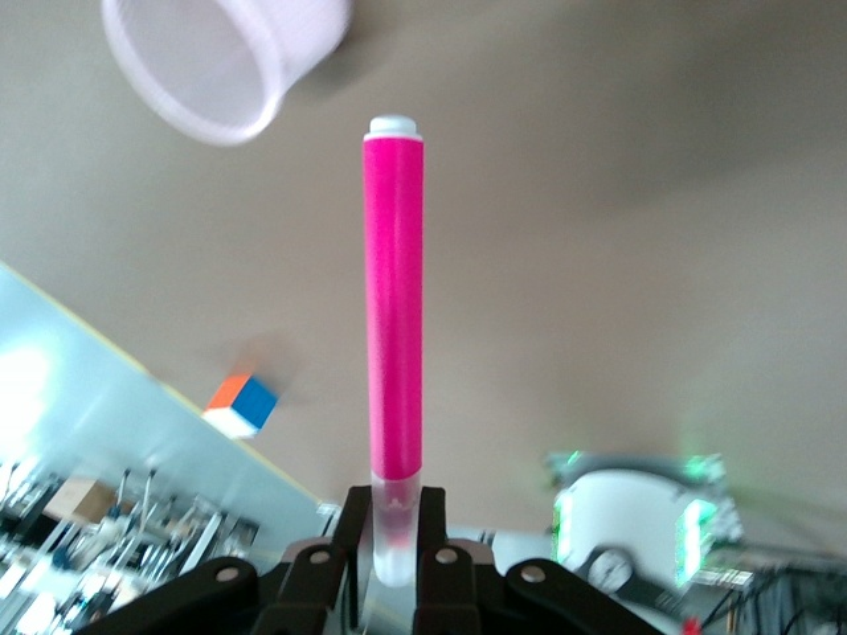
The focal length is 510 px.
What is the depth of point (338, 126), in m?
0.365
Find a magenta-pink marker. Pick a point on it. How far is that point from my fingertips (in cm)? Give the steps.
Where the fingertips would meet: at (395, 517), depth ≈ 16.4 cm
Magenta-pink marker: at (392, 148), depth ≈ 11.2 cm
Ahead = object depth - fingertip depth = 11.2 - 16.4 = -5.2 cm
Right of the fingertips ≈ 0.3 cm
Down from the fingertips ≈ -10.0 cm
Distance = √(ahead² + right² + down²) = √((-5.2)² + 0.3² + (-10.0)²) = 11.3 cm
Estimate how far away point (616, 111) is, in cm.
30.2
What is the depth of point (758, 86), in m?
0.271
